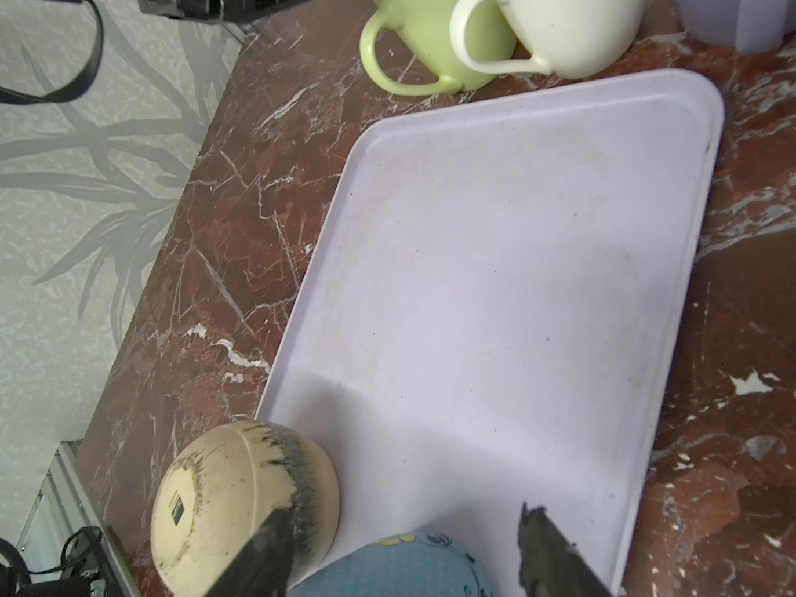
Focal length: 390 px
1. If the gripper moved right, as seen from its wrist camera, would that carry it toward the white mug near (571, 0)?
Yes
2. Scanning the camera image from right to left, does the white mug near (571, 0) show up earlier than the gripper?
Yes
